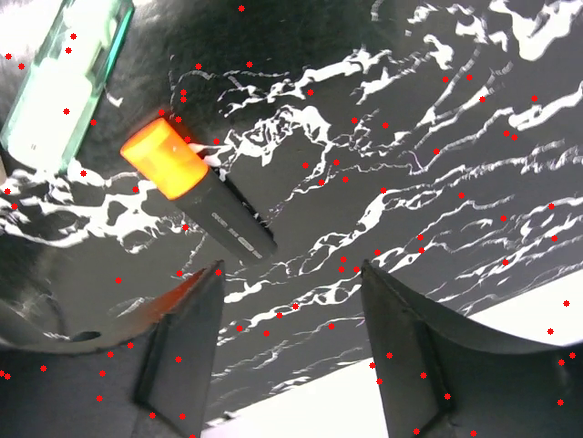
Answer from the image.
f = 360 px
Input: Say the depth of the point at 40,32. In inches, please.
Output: 5.6in
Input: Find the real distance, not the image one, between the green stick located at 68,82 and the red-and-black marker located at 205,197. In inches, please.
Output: 3.0in
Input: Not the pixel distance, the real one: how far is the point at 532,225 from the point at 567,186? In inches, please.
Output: 1.6in
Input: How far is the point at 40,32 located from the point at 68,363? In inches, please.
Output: 6.0in
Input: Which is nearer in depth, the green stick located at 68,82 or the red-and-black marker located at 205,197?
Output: The green stick
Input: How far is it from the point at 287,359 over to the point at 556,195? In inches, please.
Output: 10.4in
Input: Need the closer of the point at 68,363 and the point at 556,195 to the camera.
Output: The point at 68,363
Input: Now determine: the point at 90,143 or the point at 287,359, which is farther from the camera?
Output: The point at 287,359
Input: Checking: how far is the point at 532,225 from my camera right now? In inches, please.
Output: 11.7in
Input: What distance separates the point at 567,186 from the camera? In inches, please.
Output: 11.0in
